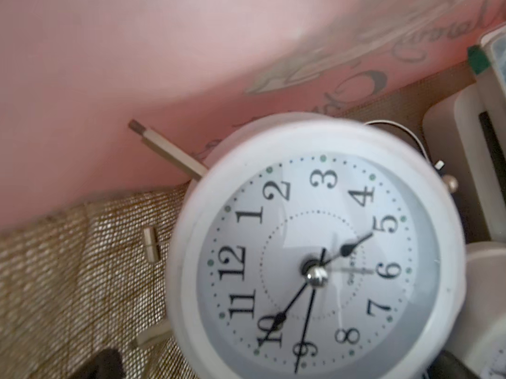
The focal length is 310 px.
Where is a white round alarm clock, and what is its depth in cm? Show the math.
Position in the image: (318, 282)
Opposite edges: (177, 221), (452, 325)
Size in the image = √((452 - 177)² + (325 - 221)²) = 294 px
Physical size ≈ 7.9 cm
Depth = focal length · physical size / size in the image = 310 · 7.9 / 294 = 8.3 cm
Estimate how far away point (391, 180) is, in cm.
8.5
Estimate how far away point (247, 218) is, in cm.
8.4
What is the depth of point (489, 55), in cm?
12.8
